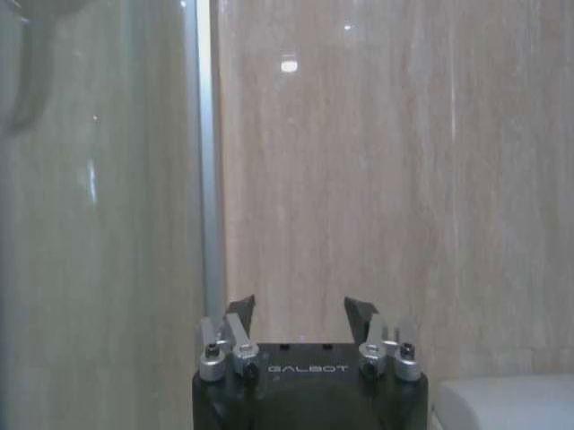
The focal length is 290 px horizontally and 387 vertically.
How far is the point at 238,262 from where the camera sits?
20.98 inches

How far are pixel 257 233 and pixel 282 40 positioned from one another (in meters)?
0.268

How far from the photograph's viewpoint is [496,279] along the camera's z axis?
52.4cm

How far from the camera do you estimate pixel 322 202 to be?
1.734 feet

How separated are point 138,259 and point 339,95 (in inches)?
16.60

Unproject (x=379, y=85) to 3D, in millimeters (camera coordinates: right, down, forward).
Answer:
(163, -183, 524)

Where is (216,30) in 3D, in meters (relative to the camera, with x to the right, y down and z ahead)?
(-0.133, -0.257, 0.523)

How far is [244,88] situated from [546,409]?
0.582 m

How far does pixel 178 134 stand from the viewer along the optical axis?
513 millimetres

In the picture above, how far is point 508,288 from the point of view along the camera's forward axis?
1.718ft

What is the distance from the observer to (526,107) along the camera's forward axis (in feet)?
1.708

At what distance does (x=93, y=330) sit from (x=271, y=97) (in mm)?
447

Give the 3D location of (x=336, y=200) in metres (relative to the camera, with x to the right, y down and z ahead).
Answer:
(0.085, -0.027, 0.528)

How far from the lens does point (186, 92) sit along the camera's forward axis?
1.678 ft

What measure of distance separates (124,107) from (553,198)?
0.786 meters

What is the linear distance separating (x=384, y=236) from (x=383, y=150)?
0.119 meters

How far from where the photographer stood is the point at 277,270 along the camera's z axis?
531mm

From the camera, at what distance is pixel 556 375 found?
47.2 centimetres
